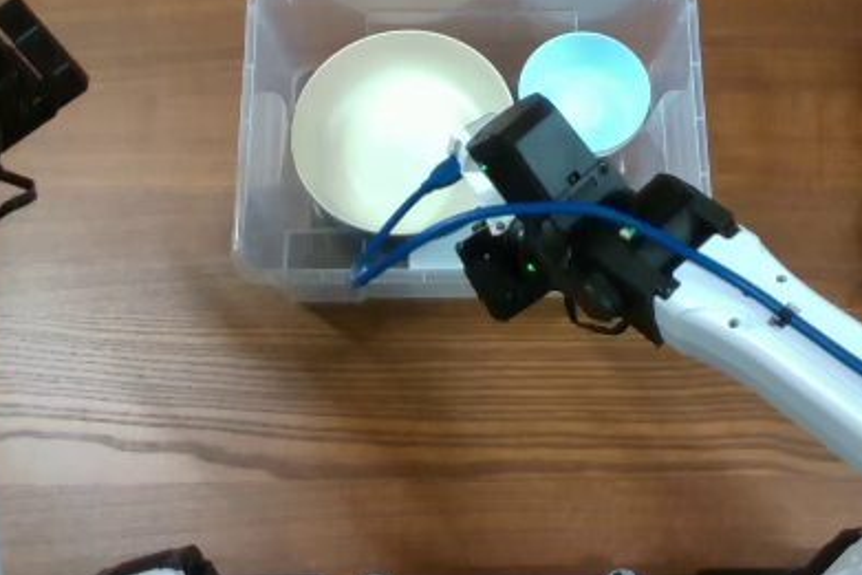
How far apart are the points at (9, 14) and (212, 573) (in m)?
0.403
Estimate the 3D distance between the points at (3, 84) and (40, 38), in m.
0.037
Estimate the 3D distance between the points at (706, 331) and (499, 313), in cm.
21.5
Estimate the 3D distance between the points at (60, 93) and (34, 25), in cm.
4.3
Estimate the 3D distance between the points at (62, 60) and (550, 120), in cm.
30.3
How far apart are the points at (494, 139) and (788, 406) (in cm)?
22.2
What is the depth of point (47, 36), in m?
0.612
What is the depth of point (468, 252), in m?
0.691
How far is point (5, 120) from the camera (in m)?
0.602
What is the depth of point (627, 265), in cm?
53.0
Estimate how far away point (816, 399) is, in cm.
46.8
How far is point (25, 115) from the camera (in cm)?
60.9
